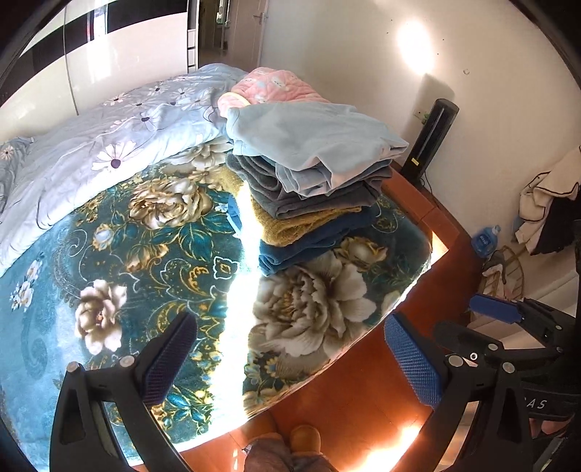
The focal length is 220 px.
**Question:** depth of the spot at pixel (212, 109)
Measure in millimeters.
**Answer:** About 592 millimeters.

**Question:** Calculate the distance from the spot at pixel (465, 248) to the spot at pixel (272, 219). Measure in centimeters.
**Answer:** About 162 centimeters.

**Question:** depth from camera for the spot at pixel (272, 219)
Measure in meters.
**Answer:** About 0.29 meters.

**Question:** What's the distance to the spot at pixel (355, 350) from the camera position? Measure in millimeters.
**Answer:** About 805 millimeters.

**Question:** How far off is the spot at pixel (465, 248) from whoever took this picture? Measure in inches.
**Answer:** About 49 inches.

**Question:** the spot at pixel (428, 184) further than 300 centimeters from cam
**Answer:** No.

